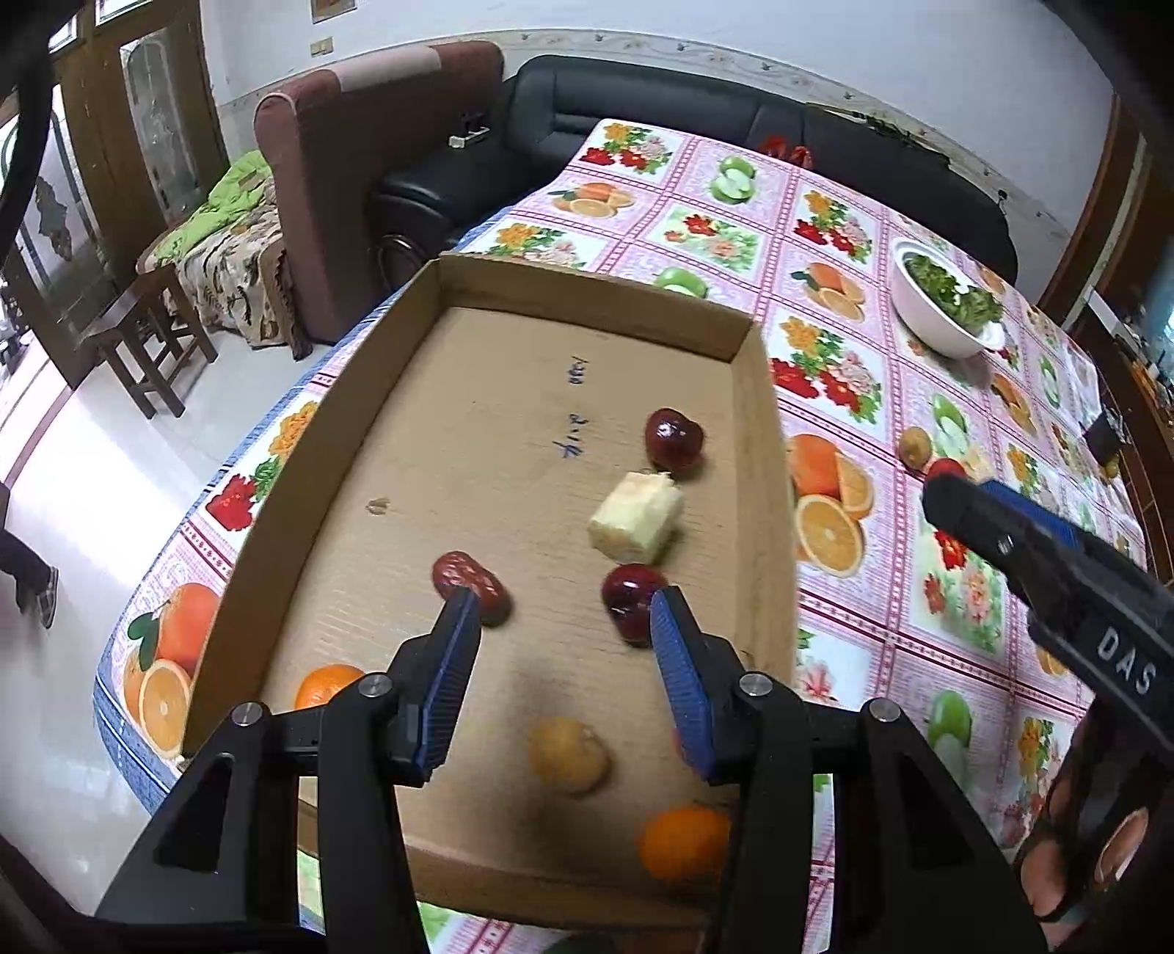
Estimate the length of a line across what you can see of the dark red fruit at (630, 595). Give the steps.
True span ≈ 2.8 cm
Endpoints: (619, 635), (639, 564)
Apparent span = sqrt((639 - 619)^2 + (635 - 564)^2) = 74 px
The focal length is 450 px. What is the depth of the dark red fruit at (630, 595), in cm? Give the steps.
Depth = focal length * true span / apparent span = 450 * 2.8 / 74 = 17.0 cm
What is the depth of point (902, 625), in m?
0.181
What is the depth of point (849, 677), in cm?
16.7
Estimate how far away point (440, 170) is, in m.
1.050
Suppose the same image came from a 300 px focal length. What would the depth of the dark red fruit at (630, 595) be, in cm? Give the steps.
Depth = focal length * true span / apparent span = 300 * 2.8 / 74 = 11.4 cm
